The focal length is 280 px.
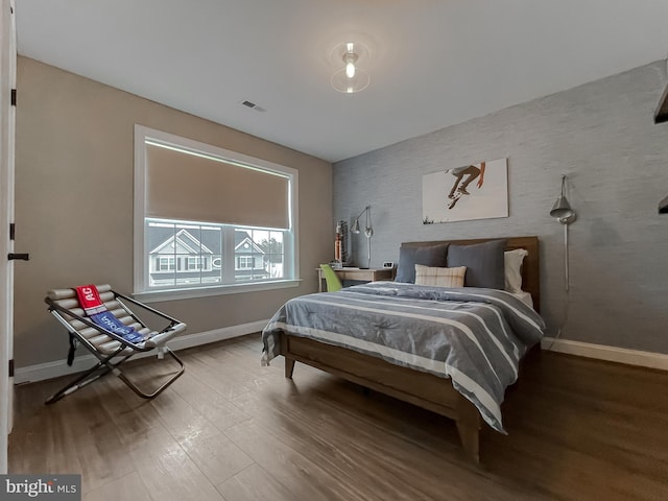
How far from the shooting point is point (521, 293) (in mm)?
2650

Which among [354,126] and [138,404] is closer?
[138,404]

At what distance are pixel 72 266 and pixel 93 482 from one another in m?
1.88

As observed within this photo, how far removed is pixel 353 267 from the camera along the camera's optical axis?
14.4 ft

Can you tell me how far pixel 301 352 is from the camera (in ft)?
7.00

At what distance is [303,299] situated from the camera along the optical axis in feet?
7.32

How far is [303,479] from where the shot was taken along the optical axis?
4.06 feet

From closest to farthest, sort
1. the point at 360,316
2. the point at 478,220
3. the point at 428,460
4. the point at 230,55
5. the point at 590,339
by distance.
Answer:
the point at 428,460
the point at 360,316
the point at 230,55
the point at 590,339
the point at 478,220

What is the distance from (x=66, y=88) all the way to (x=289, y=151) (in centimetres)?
238

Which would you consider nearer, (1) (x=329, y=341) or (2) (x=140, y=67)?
(1) (x=329, y=341)

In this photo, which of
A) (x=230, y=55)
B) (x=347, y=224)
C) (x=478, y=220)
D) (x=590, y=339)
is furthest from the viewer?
(x=347, y=224)

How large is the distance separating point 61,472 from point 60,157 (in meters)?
2.34

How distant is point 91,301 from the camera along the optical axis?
2.23 meters

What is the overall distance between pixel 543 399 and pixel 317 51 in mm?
2987

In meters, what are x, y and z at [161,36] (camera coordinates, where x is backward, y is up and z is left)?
(-2.01, 1.53, 1.24)

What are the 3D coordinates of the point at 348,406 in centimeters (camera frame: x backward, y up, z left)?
(-183, -102, -9)

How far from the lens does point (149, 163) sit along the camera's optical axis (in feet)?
9.34

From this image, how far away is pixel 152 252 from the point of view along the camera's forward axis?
9.55 feet

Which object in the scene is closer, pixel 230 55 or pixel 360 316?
pixel 360 316

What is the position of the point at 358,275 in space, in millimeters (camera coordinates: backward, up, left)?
(-3846, -336, -336)

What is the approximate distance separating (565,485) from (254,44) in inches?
123

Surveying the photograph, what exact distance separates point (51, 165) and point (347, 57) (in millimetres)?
2551

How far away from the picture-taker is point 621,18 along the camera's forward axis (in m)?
1.88
